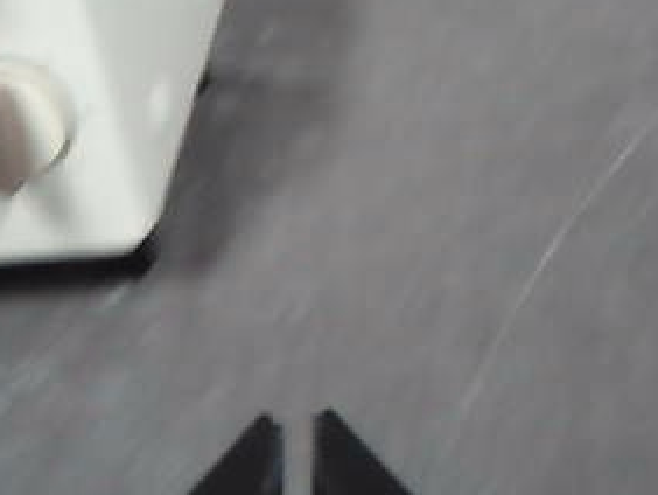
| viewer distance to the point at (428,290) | 0.349 m |
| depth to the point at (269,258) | 0.373 m |
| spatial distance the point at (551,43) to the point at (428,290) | 0.192 m |
